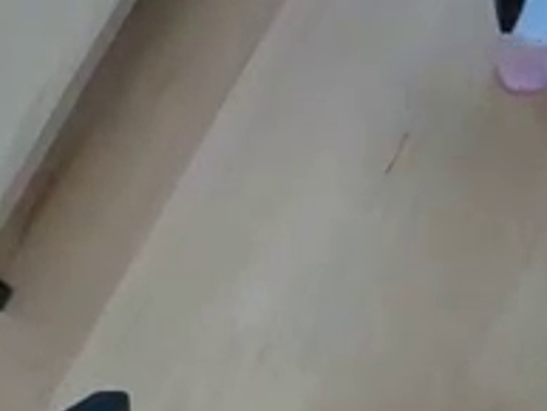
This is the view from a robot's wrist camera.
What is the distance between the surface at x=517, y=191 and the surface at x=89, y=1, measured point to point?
18.3 cm
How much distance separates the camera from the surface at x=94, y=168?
39.4 cm
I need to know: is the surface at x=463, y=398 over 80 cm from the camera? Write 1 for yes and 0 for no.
0
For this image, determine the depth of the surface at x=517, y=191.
36.6 cm
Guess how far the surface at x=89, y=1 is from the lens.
36.2 cm
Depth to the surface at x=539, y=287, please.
35.6 cm
